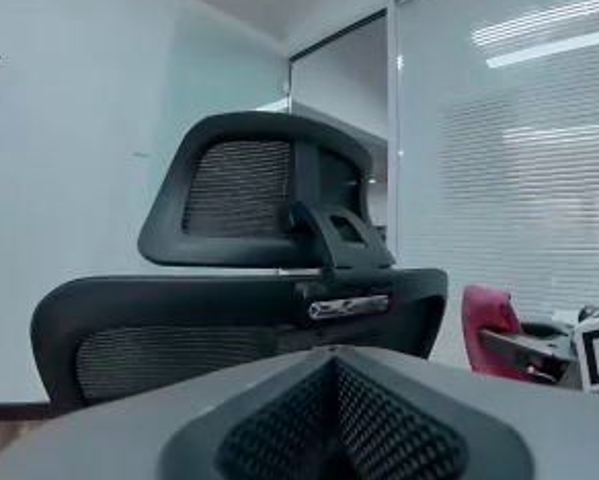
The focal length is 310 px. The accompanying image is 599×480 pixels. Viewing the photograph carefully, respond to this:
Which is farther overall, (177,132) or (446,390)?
(177,132)

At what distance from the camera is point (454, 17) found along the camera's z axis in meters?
1.132

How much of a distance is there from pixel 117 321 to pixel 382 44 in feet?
5.991

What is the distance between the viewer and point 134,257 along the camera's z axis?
1.540 meters

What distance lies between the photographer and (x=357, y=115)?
5.491 ft

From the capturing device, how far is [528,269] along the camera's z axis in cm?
99.0

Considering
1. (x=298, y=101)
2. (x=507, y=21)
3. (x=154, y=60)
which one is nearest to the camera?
(x=507, y=21)

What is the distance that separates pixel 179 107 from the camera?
1614 millimetres

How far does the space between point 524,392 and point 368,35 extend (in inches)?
78.05

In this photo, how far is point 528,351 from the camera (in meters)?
0.283

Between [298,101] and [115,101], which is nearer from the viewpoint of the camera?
[115,101]

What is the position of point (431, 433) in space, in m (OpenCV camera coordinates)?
(0.032, 0.051, 0.071)

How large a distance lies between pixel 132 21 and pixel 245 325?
6.331ft

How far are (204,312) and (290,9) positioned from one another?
2583mm

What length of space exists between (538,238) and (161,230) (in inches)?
47.47

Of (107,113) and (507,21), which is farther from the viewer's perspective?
(107,113)

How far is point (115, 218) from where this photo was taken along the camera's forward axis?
146.6 cm

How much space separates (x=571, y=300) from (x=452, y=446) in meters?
1.234

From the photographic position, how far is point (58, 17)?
3.740 feet

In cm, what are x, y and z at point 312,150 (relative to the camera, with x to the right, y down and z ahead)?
(1.6, -11.1, 37.4)

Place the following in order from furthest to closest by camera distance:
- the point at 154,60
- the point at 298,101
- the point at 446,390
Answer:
the point at 298,101, the point at 154,60, the point at 446,390

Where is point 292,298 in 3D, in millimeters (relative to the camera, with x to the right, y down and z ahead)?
(-7, 52, 279)

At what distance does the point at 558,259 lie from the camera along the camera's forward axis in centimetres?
90.6
